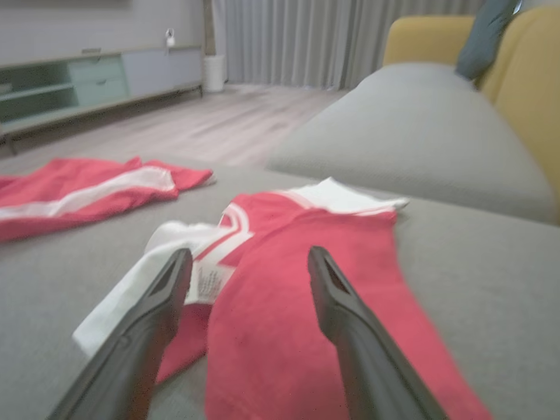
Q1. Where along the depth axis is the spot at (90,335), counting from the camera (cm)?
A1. Approximately 13.8 cm

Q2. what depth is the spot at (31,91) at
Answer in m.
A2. Approximately 1.652 m

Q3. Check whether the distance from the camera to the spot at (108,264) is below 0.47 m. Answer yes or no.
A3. Yes

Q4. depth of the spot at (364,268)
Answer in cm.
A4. Approximately 18.7 cm

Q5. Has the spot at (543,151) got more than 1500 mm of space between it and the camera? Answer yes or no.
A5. No

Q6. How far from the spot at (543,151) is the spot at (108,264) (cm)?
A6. Approximately 88.8 cm

